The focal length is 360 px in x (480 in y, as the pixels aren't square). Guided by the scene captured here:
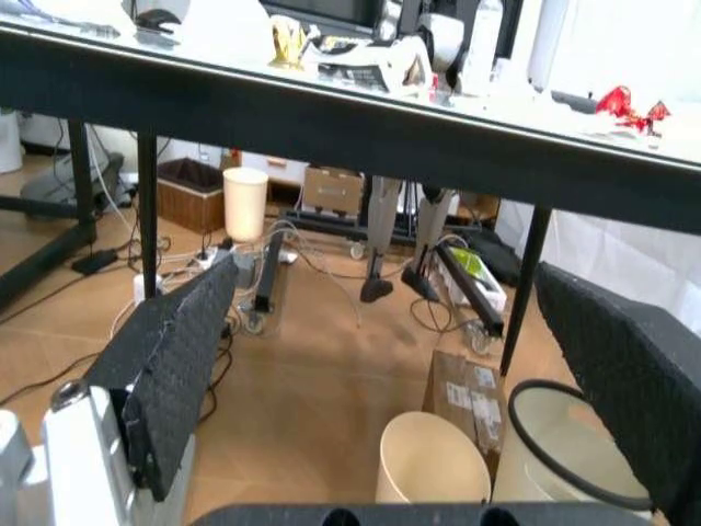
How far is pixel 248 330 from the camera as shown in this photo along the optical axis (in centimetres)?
139.8

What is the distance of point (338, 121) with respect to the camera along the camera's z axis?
0.855 feet

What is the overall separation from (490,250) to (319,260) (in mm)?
1093

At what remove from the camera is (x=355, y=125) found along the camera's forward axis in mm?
262

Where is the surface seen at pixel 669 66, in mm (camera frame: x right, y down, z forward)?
(1228, -562, 1344)

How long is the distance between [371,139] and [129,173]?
2462mm

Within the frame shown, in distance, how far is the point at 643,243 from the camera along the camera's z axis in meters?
1.426

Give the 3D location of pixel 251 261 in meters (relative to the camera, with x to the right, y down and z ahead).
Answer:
(-0.455, -0.006, 1.659)

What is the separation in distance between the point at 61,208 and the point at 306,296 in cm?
118.4

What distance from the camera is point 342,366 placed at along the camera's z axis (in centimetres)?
133.3

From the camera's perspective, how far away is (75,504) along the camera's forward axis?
61mm

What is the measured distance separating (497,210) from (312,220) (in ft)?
4.549

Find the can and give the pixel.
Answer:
[613, 101]

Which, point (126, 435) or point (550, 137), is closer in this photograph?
point (126, 435)

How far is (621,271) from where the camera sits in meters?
1.509

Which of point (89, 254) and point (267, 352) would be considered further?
point (89, 254)

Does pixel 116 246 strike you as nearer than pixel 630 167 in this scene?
No

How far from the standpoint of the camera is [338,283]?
1829 millimetres
